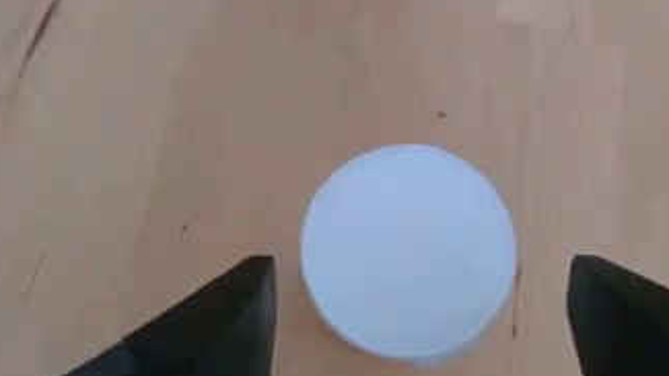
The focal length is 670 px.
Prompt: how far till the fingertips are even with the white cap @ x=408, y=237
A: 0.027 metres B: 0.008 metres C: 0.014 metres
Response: A

